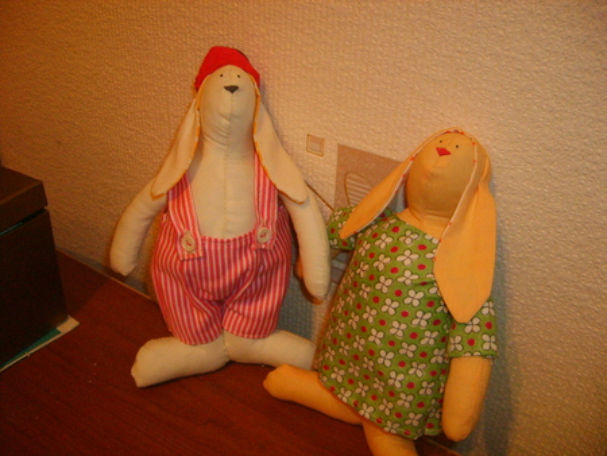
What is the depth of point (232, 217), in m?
0.518
